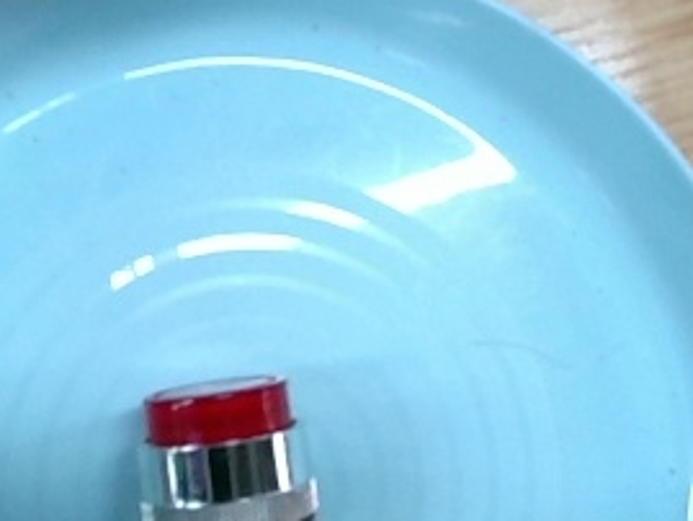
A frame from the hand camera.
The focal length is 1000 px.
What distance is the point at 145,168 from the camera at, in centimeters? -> ~20.3 centimetres.
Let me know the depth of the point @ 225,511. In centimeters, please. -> ~16.9 centimetres.
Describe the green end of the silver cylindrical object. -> Its end is red, not green.
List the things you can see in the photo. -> There is a round blue plate and a shiny silver cylindrical object with a red end, with part of a wooden surface showing.
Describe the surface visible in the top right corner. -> It is a light brown surface with a wood grain.
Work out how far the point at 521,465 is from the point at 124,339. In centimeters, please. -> ~8.6 centimetres.
